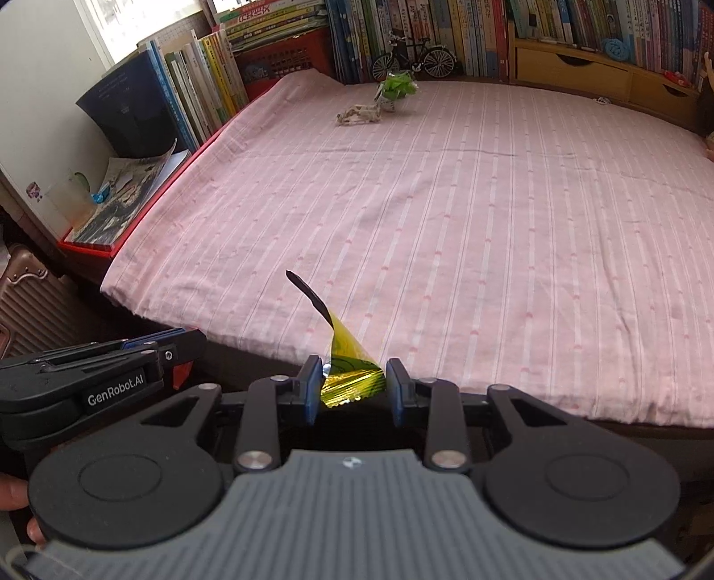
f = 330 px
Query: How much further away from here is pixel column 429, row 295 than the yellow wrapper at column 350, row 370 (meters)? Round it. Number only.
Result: 0.14
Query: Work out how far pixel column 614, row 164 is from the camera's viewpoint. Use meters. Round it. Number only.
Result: 0.32
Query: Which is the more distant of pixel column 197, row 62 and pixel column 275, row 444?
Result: pixel column 197, row 62
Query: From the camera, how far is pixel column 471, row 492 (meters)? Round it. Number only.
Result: 0.05
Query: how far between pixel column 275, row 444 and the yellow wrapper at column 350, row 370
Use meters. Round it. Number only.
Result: 0.07
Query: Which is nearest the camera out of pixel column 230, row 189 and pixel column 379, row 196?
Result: pixel column 379, row 196
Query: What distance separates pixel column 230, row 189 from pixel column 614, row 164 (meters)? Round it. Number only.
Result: 0.54
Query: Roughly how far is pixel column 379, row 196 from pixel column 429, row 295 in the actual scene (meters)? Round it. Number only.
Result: 0.14
